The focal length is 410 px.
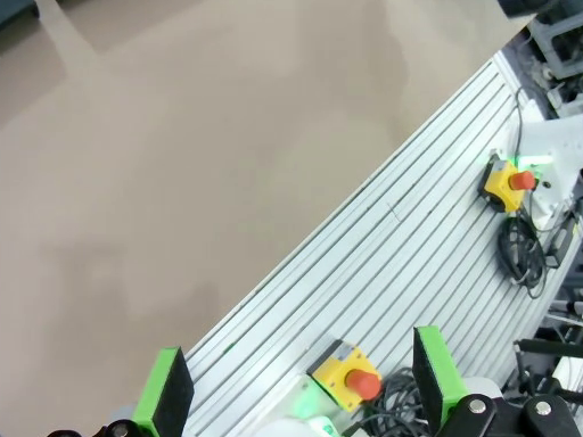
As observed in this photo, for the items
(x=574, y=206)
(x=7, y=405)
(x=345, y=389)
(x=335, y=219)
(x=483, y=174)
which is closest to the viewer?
(x=7, y=405)

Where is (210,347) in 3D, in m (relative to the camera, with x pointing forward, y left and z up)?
(0.541, 0.112, -0.176)

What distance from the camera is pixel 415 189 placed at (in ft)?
2.31

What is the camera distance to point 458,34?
1.949 ft

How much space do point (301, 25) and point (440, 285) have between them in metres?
0.51

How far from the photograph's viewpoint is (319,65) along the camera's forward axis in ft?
1.57

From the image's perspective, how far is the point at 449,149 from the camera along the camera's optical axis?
0.75 m

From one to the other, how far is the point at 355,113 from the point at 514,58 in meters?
2.29

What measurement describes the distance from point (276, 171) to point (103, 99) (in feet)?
0.65

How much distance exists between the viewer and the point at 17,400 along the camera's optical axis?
12.48 inches

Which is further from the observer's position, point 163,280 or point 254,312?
point 254,312

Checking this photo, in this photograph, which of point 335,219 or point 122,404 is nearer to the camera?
point 122,404

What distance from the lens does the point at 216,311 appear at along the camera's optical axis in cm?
41.1

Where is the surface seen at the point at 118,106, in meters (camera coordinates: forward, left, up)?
(0.379, 0.171, 0.112)

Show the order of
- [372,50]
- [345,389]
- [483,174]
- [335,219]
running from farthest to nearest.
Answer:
[483,174] > [335,219] > [345,389] > [372,50]

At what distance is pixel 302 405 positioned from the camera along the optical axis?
23.27 inches

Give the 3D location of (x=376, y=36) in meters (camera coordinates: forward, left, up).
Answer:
(0.518, -0.114, 0.246)

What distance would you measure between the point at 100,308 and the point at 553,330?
0.96m

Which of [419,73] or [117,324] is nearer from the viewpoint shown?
[117,324]

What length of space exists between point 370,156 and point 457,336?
0.44 metres

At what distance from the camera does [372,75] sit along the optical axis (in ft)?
1.68

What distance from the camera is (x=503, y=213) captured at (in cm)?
80.8

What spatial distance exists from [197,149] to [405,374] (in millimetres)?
526
